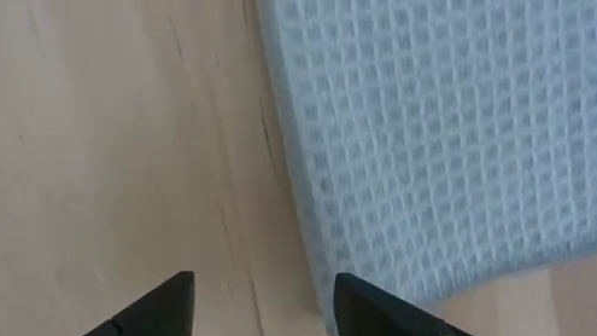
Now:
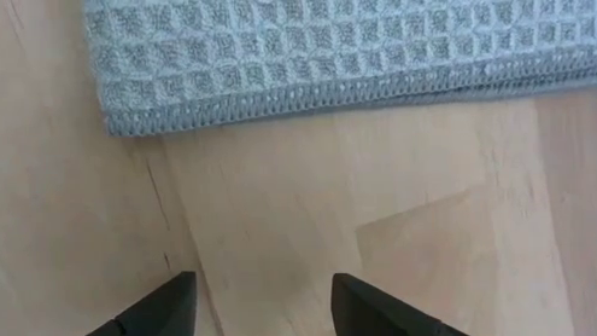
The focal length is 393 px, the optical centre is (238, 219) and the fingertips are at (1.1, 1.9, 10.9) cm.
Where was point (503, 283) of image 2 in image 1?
[504, 332]
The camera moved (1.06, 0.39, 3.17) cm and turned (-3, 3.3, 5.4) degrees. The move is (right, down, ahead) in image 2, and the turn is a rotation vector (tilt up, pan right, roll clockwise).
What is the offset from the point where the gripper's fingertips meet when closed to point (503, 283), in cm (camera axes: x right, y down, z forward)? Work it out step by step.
Match in image 1: (504, 332)
Lens distortion: small
Without the rotation = (504, 332) rotated by (3, -3.3, -5.4) degrees = (477, 283)
Shift in x = 477 - 503 = -26 px
Pixels from centre = 477 - 238 = 239 px
Depth = (focal length · move right - pixels from centre · move ahead) / shift = (393 · 1.06 - 239 · 3.17) / (-26) = (416.58 - 757.63) / (-26) = -341.05 / (-26) = 13.1 cm
Right of the camera = (x - centre x) · depth / focal length = (503 - 238) · 13.1 / 393 = 8.8 cm
Down from the camera = (y - centre y) · depth / focal length = (283 - 219) · 13.1 / 393 = 2.1 cm
From the fingertips = (right, down, depth) - fingertips = (8.8, 2.1, 13.1) - (1.1, 1.9, 10.9) = (7.7, 0.2, 2.2) cm
Between the fingers? no
